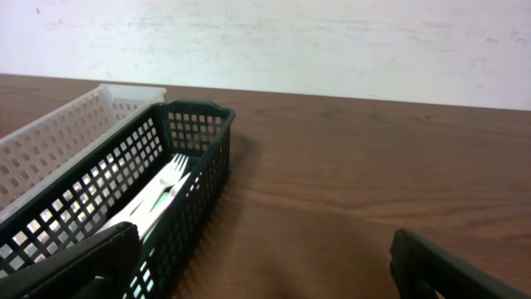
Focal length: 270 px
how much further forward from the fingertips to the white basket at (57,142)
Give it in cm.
26.3
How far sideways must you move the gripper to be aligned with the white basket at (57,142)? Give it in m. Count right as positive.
-0.284
